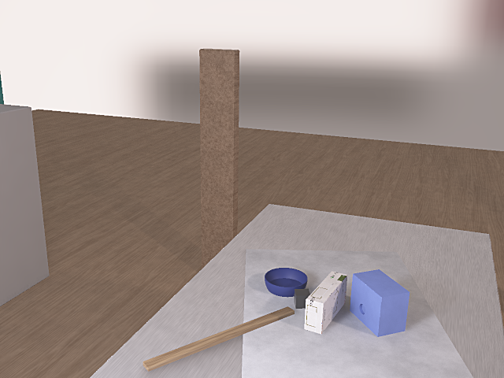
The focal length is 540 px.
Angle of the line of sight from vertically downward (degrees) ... 72°
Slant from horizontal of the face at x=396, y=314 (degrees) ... 90°
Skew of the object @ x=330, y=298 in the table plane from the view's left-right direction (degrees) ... 61°
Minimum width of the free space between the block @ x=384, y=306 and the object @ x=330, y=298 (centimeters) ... 1.5 cm
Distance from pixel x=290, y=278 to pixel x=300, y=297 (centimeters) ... 10.2 cm
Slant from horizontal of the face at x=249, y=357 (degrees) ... 0°
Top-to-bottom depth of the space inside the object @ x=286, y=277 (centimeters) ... 1.8 cm
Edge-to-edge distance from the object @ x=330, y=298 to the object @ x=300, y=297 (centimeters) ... 1.7 cm
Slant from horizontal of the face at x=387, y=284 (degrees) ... 0°
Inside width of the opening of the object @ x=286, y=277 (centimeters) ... 7.2 cm
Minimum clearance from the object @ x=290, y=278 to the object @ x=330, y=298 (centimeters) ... 4.3 cm
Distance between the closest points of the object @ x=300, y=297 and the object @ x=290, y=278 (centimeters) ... 1.0 cm
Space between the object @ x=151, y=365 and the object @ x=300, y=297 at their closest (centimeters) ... 1.3 cm
